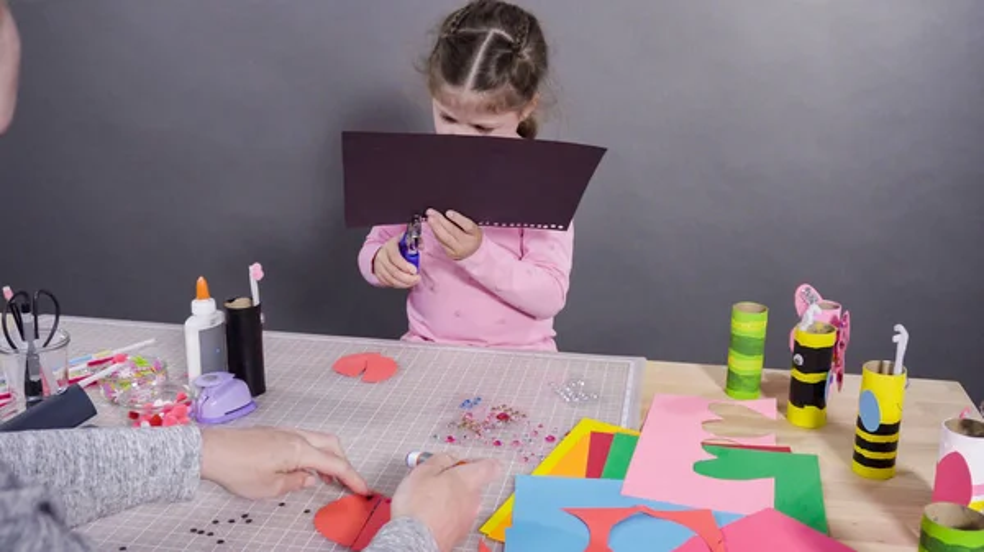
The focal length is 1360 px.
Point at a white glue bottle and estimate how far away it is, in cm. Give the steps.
Pixel: (205, 334)
Edges: (204, 277), (205, 372)
Apparent size = √((205 - 204)² + (372 - 277)²) = 95 px
Actual size ≈ 10.3 cm
Depth = focal length · actual size / apparent size = 1360 · 10.3 / 95 = 147.5 cm
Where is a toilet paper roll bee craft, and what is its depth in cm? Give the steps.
Pixel: (881, 413)
Edges: (871, 479), (897, 325)
Apparent size = √((897 - 871)² + (479 - 325)²) = 156 px
Actual size ≈ 15.0 cm
Depth = focal length · actual size / apparent size = 1360 · 15.0 / 156 = 130.8 cm
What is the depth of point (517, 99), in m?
1.73
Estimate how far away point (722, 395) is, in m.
1.48
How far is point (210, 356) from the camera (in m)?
1.48
